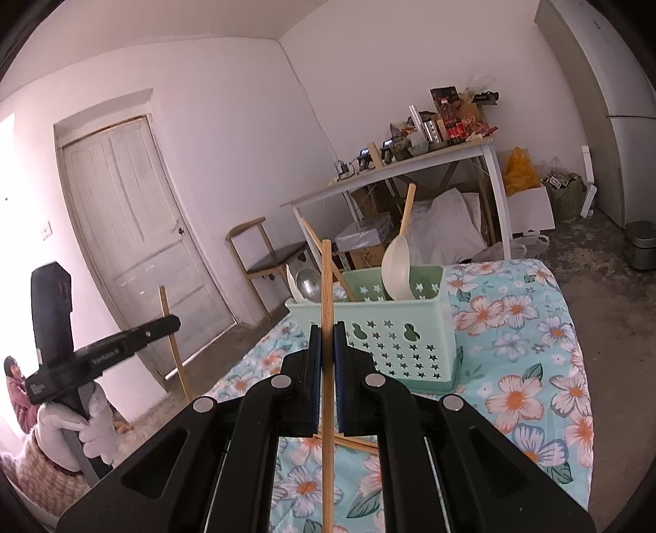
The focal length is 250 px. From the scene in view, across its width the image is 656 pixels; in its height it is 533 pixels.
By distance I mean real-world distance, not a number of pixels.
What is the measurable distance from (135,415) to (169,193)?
64.63 inches

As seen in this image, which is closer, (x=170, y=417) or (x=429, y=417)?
(x=429, y=417)

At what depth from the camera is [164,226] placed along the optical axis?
5.238 ft

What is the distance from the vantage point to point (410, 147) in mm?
1137

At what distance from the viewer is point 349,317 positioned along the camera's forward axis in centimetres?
25.4

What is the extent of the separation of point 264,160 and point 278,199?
0.379 meters

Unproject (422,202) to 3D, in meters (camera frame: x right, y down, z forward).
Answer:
(0.646, -0.450, 1.533)

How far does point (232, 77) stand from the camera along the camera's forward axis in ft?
5.684

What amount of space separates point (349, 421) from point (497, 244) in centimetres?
130.1

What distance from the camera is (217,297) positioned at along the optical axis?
1.891 metres

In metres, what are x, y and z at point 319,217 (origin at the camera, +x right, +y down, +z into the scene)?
(-0.053, -0.512, 2.375)

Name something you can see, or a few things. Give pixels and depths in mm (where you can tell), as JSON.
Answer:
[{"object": "metal ladle", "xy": [310, 283], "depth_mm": 317}, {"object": "mint-green basket", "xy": [394, 332], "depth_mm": 235}, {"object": "upright chopstick", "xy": [327, 410]}, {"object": "white spoon", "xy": [396, 267], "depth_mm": 209}, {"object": "white door", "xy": [131, 230], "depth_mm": 1412}]

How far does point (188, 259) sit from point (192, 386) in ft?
3.084

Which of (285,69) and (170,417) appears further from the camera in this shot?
(285,69)

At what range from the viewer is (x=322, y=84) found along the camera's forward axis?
217.1 centimetres

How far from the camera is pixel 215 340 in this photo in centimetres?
182.0

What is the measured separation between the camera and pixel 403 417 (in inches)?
2.36

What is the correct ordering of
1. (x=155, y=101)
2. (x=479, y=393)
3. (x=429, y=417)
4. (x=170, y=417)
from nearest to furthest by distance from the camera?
(x=429, y=417), (x=479, y=393), (x=170, y=417), (x=155, y=101)
